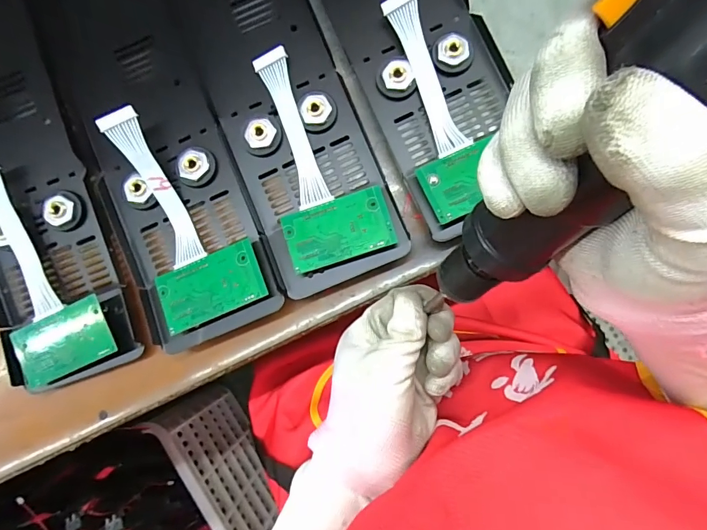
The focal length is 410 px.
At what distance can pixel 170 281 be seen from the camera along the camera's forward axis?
29.7 cm

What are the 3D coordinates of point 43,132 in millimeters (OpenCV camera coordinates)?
(-234, -100, 315)

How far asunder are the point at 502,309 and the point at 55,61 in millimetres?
455

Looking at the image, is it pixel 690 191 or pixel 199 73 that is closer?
pixel 690 191

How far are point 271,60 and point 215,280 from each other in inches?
6.44

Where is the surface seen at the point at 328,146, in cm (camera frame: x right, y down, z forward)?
(-1.9, -8.7, 30.6)

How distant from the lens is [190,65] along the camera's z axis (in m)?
0.317

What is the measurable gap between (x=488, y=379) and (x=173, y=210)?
0.848ft

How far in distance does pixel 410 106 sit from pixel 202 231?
17.9cm

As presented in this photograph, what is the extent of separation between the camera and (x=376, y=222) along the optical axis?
0.938 feet

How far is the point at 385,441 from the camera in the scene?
238 millimetres

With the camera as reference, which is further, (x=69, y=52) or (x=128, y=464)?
(x=128, y=464)

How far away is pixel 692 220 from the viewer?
10.3 centimetres

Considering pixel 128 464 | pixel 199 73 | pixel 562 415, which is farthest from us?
pixel 128 464

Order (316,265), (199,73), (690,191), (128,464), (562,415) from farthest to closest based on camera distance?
1. (128,464)
2. (199,73)
3. (316,265)
4. (562,415)
5. (690,191)

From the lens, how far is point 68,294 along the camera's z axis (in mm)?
317

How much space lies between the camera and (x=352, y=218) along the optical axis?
0.289 metres

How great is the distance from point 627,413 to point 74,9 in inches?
18.01

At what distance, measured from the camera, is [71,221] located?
0.311 metres

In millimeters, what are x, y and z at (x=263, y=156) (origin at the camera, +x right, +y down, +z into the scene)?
(-66, -80, 306)

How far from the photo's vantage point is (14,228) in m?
0.309

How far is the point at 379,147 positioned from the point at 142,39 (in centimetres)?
20.6

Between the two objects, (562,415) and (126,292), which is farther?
(126,292)
